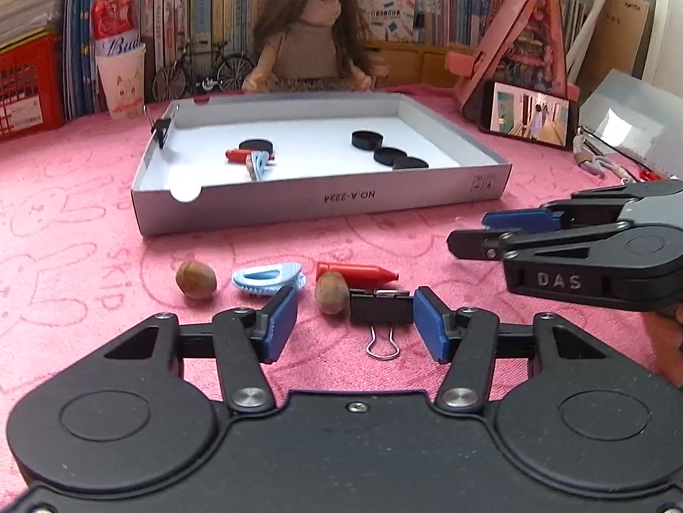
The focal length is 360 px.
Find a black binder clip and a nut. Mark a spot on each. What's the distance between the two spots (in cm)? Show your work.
Black binder clip: at (381, 308), depth ≈ 17.4 cm
Nut: at (196, 280), depth ≈ 17.0 cm
Gap across the image ≈ 9.7 cm
Depth gap = 17.4 − 17.0 = 0.4 cm
Distance = √(gap across the image² + depth gap²) = √(9.7² + 0.4²) = 9.7 cm
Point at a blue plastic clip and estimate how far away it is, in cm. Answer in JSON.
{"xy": [269, 278], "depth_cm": 18.4}
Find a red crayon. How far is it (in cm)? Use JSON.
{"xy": [355, 273], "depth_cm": 19.5}
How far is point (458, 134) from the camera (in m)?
0.37
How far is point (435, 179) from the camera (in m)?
0.27
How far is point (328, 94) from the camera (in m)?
0.44
